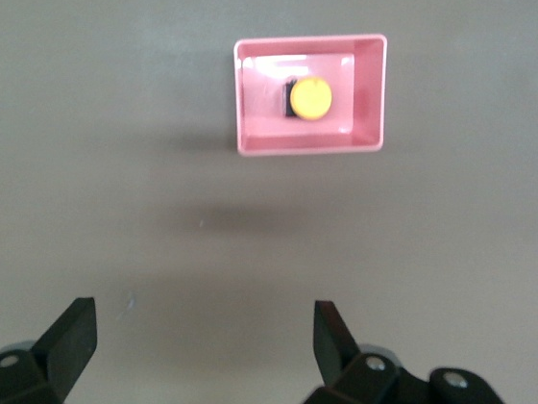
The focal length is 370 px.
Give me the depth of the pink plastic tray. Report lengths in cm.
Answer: Approximately 41.7 cm.
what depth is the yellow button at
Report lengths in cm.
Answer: About 34.8 cm.
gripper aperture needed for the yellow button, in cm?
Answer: 4.0 cm or so.
